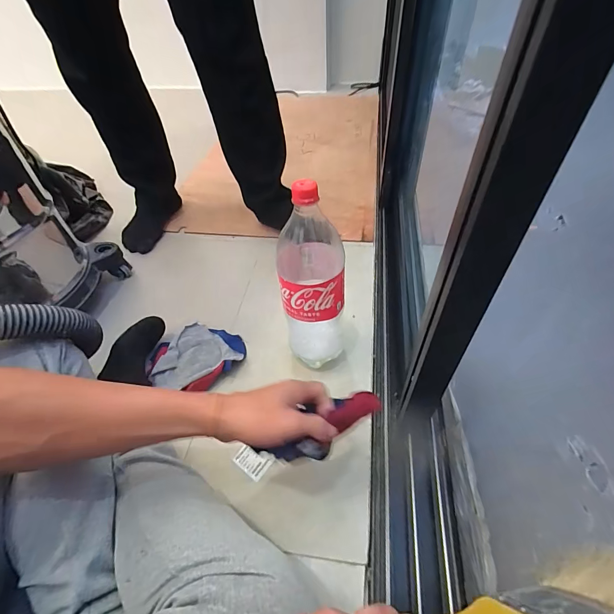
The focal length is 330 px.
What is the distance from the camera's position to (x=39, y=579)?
31.3 centimetres

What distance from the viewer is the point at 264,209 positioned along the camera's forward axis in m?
0.807

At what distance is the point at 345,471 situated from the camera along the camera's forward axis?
1.491ft

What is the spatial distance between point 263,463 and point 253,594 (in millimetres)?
227

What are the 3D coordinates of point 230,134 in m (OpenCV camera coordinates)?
(-0.154, -0.350, 0.678)

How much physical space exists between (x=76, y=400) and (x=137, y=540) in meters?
0.142

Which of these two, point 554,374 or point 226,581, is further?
point 554,374

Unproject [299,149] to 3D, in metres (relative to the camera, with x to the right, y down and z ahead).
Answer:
(-0.027, -0.539, 1.141)

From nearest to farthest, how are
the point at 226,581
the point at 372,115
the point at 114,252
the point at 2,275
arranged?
the point at 226,581 < the point at 2,275 < the point at 114,252 < the point at 372,115

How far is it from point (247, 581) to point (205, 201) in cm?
88.1

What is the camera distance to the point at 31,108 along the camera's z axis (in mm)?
866

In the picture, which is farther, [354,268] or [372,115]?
[372,115]

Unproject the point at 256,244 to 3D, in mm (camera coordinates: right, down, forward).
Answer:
(-122, -152, 814)

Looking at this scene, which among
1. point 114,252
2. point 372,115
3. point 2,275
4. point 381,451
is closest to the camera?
point 381,451

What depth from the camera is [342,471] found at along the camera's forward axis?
0.454 metres

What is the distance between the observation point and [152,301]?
2.351 ft

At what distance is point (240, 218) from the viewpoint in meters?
0.870

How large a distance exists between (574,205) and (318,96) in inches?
53.57

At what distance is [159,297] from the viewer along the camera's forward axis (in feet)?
2.380

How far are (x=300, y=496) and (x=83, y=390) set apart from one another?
0.294 meters

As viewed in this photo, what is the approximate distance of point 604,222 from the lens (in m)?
0.443

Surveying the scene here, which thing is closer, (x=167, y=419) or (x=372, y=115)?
(x=167, y=419)

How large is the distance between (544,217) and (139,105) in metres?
0.842
